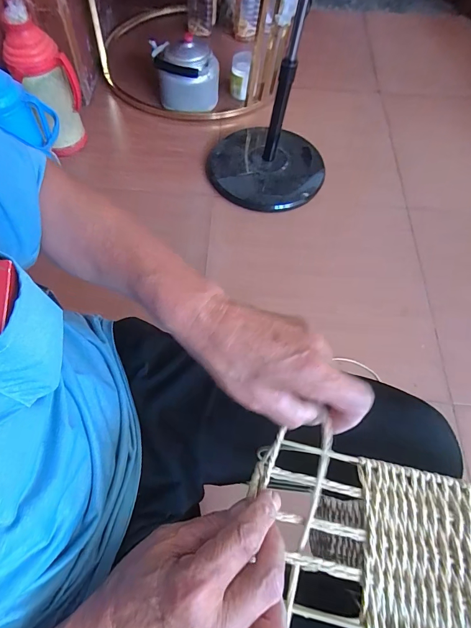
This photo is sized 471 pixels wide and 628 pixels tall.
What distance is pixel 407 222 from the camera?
43.47 inches

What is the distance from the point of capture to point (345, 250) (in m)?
1.043

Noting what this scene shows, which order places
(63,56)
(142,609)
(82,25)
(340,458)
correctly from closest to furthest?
(142,609), (340,458), (63,56), (82,25)

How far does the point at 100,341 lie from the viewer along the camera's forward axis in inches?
14.93

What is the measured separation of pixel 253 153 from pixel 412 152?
0.591 metres

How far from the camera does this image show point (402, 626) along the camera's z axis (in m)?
0.259

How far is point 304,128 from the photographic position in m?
1.280

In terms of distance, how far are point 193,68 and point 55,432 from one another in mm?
1188

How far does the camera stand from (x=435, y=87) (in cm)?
148.1

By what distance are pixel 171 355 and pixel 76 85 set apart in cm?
100.3

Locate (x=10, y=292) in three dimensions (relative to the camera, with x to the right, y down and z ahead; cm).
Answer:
(-13.9, -1.3, 19.4)

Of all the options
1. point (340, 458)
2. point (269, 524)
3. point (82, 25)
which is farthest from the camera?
point (82, 25)

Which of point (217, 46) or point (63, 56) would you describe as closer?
point (63, 56)

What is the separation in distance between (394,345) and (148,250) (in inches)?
32.33

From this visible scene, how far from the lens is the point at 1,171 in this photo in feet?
0.836

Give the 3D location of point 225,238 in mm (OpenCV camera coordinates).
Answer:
(-45, -224, 1030)

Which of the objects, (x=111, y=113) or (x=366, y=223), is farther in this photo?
(x=111, y=113)

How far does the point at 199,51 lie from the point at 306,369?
1257mm

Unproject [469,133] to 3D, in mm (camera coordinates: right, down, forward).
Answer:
(843, -674, 1438)

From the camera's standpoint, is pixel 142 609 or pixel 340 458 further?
pixel 340 458

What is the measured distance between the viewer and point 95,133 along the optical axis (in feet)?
4.143

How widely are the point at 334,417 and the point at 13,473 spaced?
0.807 feet

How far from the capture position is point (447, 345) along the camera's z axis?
95.2 centimetres
